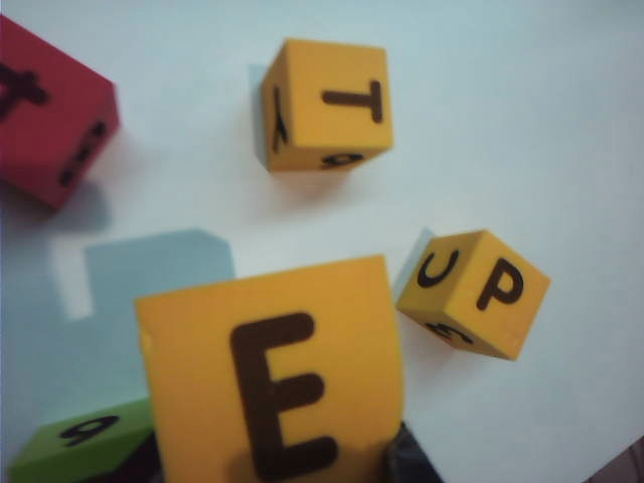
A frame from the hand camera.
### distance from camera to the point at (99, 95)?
About 17.4 centimetres.

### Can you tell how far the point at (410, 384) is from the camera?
About 26.8 centimetres.

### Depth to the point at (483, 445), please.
About 28.1 centimetres.

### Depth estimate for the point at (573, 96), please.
About 33.7 centimetres.

